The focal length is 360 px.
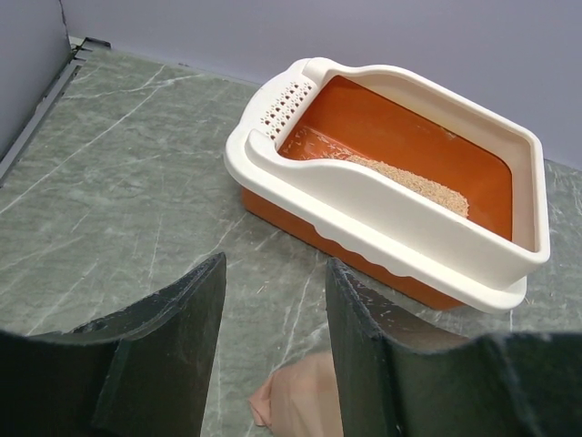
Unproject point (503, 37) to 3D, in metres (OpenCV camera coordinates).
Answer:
(0.359, -0.307, 0.591)

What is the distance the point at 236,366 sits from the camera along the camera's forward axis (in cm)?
37.8

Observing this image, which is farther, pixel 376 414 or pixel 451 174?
pixel 451 174

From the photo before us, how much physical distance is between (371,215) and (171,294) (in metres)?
0.30

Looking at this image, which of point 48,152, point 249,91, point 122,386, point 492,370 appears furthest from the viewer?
point 249,91

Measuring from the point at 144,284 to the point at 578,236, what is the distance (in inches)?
29.86

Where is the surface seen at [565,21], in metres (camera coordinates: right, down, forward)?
(0.442, -0.320, 0.566)

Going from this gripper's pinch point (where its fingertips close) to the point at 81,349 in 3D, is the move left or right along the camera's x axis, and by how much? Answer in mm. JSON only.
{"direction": "left", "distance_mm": 23}

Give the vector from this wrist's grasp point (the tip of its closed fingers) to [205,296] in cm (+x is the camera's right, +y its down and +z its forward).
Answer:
(-2.1, 0.6, -3.6)

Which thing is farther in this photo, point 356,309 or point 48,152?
point 48,152

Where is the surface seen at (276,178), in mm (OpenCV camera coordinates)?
(-14, -46, 390)

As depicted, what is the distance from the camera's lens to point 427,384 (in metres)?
0.05

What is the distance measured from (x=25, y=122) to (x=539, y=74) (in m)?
0.86

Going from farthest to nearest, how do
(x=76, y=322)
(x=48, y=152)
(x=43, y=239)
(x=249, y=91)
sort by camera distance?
(x=249, y=91)
(x=48, y=152)
(x=43, y=239)
(x=76, y=322)

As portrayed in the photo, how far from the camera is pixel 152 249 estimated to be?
426 mm

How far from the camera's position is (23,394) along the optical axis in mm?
43

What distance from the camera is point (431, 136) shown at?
1.810ft

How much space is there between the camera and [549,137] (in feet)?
2.47

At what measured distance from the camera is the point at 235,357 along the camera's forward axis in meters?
0.38

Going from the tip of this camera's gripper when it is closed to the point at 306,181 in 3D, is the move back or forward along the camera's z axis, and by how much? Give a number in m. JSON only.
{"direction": "forward", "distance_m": 0.232}

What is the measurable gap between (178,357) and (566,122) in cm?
89.7

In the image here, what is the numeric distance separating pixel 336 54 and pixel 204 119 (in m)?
0.26

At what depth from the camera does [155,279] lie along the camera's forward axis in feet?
1.33

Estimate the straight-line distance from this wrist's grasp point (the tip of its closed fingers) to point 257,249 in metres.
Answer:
0.32

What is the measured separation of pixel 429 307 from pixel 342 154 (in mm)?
277

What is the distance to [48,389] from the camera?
1.85 inches

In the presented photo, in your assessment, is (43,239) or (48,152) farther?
(48,152)
